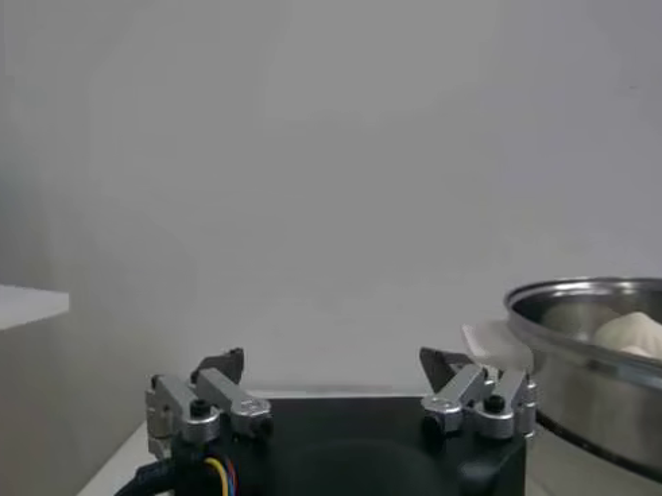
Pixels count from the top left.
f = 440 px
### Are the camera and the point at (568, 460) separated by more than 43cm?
No.

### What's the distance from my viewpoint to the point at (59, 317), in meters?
0.745m.

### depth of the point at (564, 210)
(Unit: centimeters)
67.4cm.

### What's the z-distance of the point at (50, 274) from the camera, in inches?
28.9in.

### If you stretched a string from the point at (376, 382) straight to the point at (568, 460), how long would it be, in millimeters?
436mm.

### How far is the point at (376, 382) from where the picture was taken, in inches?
28.7in.

